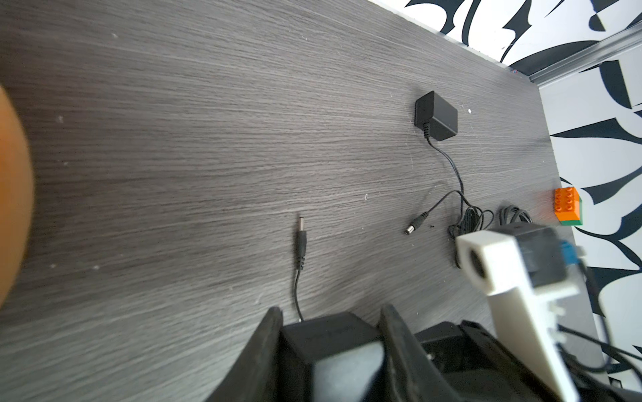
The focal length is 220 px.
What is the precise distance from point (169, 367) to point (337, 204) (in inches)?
5.75

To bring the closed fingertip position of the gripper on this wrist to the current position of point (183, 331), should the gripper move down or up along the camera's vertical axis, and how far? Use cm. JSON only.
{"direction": "down", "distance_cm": 2.4}

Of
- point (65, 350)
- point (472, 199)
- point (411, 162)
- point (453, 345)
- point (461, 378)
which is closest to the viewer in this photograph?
point (65, 350)

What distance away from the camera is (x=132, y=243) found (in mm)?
124

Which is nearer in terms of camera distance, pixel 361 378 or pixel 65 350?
pixel 361 378

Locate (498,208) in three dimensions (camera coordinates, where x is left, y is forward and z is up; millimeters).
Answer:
(-274, 363, -24)

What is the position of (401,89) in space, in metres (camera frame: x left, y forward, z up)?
(-0.088, 0.274, 0.117)

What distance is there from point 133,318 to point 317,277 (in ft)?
0.37

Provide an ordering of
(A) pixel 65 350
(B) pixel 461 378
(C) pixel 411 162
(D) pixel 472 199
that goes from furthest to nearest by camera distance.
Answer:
(D) pixel 472 199
(C) pixel 411 162
(B) pixel 461 378
(A) pixel 65 350

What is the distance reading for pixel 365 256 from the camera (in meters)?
0.21

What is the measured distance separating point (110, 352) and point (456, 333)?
21.3 centimetres

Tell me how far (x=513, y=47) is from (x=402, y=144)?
447 millimetres

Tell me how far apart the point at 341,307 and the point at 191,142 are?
0.16 metres

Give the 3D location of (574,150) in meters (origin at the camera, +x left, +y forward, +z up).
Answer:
(-0.640, 0.583, 0.101)

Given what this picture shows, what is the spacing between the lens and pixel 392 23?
28.6cm

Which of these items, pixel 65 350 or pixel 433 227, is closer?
pixel 65 350

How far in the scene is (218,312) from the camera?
0.457ft

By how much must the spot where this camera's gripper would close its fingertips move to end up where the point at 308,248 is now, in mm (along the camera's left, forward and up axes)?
(15, 84, 10)

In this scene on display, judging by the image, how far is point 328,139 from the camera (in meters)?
0.21

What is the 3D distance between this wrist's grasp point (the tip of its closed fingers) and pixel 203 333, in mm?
88

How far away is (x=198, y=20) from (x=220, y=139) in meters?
0.08

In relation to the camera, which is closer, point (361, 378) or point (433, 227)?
point (361, 378)

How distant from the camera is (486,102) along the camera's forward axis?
1.316 feet

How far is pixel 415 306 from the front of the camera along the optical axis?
23.0 cm

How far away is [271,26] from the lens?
19.2 cm

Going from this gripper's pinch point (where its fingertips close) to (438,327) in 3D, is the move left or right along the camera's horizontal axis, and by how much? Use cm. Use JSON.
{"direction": "right", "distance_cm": 8.7}

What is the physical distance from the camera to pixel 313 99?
203mm
